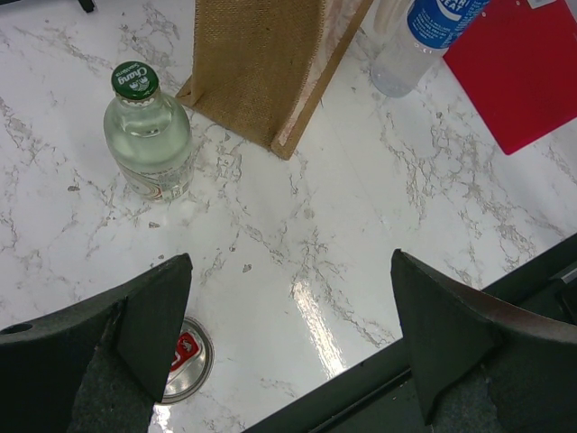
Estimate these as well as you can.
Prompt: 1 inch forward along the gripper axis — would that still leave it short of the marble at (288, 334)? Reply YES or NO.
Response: YES

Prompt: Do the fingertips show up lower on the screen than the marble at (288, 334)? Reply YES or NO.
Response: NO

